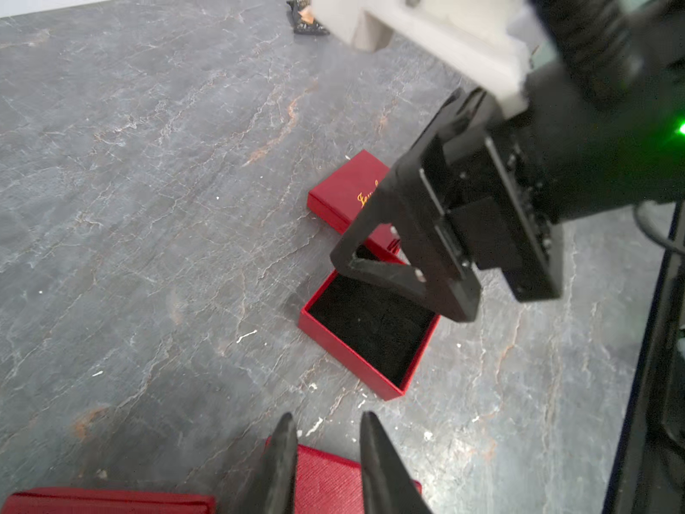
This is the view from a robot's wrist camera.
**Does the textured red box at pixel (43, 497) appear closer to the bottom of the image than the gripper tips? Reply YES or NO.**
YES.

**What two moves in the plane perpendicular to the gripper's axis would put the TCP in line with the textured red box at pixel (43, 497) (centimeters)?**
Left 12.6 cm, then down 5.7 cm.

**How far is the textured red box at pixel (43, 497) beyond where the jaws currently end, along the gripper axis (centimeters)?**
0.7 cm.

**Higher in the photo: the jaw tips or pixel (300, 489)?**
The jaw tips.

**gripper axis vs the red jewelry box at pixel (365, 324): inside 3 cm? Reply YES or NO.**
NO.

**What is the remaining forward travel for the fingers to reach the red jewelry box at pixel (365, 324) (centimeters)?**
11.5 cm.

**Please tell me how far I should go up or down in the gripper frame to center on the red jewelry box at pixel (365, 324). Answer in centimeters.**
Down 5.4 cm.

